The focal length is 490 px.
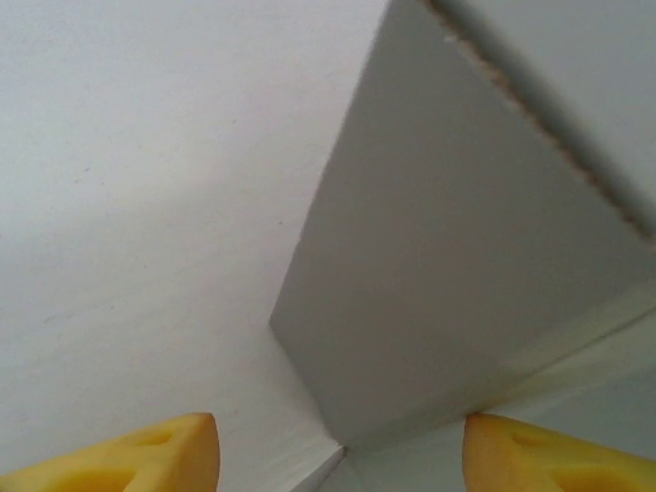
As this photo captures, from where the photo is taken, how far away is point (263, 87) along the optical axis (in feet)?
0.507

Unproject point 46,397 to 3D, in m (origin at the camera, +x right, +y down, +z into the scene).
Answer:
(-0.065, 0.035, 0.113)

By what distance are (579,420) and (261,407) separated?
111 millimetres

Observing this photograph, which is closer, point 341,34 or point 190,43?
point 190,43

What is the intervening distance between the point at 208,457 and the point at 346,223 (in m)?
0.048

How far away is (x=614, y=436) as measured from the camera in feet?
0.548

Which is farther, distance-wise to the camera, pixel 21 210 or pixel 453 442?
pixel 453 442

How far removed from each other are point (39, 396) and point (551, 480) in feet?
0.353

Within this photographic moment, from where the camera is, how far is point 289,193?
148 millimetres

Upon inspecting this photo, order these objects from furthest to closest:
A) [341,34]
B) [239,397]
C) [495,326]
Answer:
[341,34] > [239,397] > [495,326]

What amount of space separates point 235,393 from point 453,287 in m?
0.082

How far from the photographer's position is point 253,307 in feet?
0.444

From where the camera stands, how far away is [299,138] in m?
0.154

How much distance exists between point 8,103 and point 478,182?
0.126 m

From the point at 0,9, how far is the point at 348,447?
0.149 metres

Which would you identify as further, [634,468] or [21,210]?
[21,210]

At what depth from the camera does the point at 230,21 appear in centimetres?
15.7

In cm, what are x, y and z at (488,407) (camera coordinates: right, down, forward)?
(3.2, 3.2, 9.7)

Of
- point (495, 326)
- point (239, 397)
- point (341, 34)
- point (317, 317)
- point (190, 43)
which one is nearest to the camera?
point (495, 326)

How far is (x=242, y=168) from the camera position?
14.5cm

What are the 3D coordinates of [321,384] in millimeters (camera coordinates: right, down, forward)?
(-2, 35, 123)

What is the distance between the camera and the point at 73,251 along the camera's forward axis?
123 millimetres

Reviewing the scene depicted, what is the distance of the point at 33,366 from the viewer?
0.114 meters
